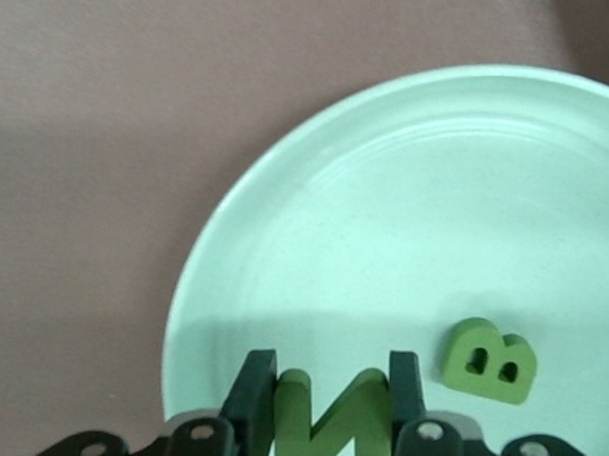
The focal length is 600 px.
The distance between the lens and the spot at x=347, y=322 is 210 millimetres.
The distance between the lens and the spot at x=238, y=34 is 194 millimetres.
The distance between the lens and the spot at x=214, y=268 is 189 millimetres.
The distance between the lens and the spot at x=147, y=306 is 218 millimetres.
